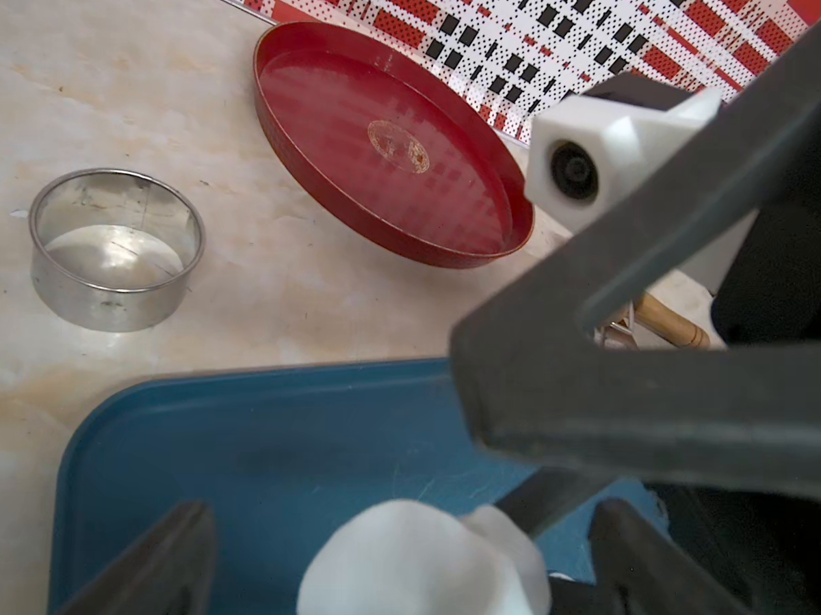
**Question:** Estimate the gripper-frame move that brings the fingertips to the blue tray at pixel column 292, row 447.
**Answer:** left 5.0 cm / down 8.4 cm / forward 9.8 cm

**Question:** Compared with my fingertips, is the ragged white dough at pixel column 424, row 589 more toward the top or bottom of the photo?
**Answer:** bottom

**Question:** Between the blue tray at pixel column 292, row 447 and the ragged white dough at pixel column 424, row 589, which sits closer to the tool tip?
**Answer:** the ragged white dough

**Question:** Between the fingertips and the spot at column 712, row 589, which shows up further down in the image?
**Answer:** the spot at column 712, row 589

